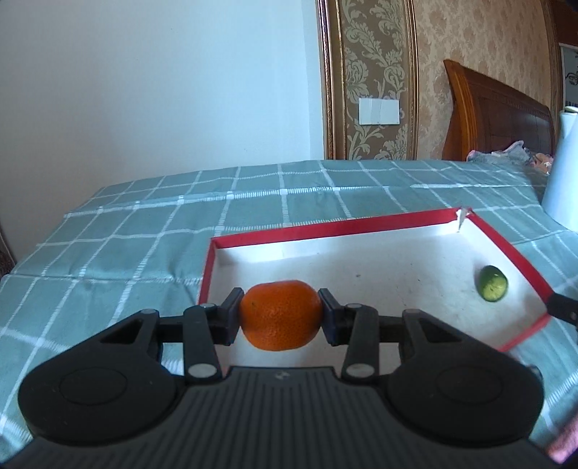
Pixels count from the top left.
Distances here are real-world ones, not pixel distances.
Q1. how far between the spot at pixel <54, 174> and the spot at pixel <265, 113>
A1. The straight-line distance between the spot at pixel <54, 174> and the spot at pixel <265, 113> is 72.1 cm.

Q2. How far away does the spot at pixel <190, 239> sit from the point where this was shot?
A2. From the viewpoint of this photo, the spot at pixel <190, 239> is 33.3 cm away.

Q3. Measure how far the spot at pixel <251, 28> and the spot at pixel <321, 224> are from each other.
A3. The real-world distance between the spot at pixel <251, 28> and the spot at pixel <321, 224> is approximately 70.2 cm.

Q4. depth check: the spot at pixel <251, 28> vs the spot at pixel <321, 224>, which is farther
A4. When the spot at pixel <251, 28> and the spot at pixel <321, 224> are compared by camera distance, the farther is the spot at pixel <251, 28>.

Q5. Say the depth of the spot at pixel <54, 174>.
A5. The depth of the spot at pixel <54, 174> is 61.9 cm.

